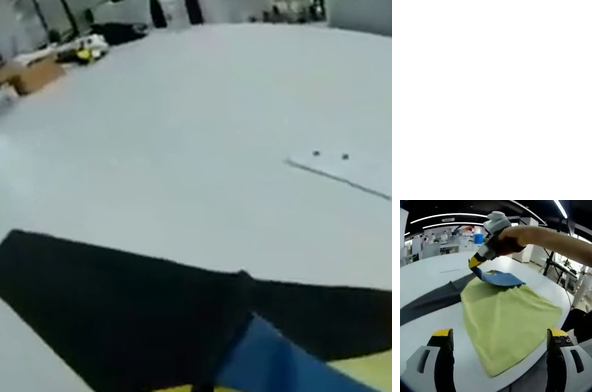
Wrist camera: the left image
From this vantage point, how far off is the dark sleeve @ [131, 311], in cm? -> 25.7 cm
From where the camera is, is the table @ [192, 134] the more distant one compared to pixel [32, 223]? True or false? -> true
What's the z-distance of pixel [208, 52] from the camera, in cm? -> 75.4 cm
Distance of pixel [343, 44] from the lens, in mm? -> 653 mm
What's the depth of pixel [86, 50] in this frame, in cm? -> 97.4 cm
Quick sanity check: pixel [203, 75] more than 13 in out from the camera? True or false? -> true
